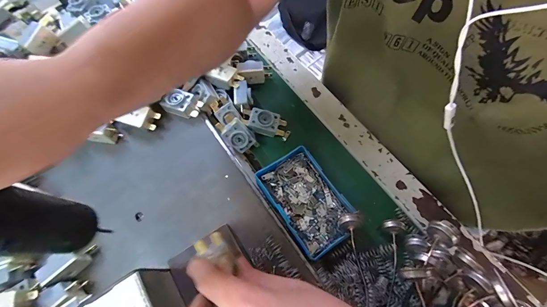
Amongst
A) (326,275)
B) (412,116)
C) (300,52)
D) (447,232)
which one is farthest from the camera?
(300,52)

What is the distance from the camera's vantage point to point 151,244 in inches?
11.72

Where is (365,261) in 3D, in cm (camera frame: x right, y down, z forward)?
(9.8, 11.5, 29.6)

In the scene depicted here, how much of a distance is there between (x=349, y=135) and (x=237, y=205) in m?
0.169

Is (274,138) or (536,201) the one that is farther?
(274,138)

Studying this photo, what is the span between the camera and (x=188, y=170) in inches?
12.90

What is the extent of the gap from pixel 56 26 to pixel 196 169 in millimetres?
293

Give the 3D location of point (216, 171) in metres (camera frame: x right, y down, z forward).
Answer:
(-0.066, 0.021, 0.325)

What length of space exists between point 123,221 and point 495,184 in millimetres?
398

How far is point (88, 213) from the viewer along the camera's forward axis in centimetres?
19.9

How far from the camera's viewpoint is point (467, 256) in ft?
0.793

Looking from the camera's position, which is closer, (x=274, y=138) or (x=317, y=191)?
(x=317, y=191)

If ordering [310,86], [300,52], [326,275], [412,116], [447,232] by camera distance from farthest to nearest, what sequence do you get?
[300,52]
[310,86]
[412,116]
[326,275]
[447,232]

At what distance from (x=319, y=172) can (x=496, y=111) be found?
173 mm

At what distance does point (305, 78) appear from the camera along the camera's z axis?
1.316ft

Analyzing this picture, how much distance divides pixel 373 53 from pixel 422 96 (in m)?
0.068

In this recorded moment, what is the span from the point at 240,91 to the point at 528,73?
0.285 metres

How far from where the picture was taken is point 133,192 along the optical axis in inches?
12.75

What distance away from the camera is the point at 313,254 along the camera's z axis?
0.965 ft

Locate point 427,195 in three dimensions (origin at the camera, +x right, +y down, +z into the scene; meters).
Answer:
(0.177, 0.049, 0.324)

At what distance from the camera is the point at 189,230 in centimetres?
30.1

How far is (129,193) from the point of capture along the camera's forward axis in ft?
1.059
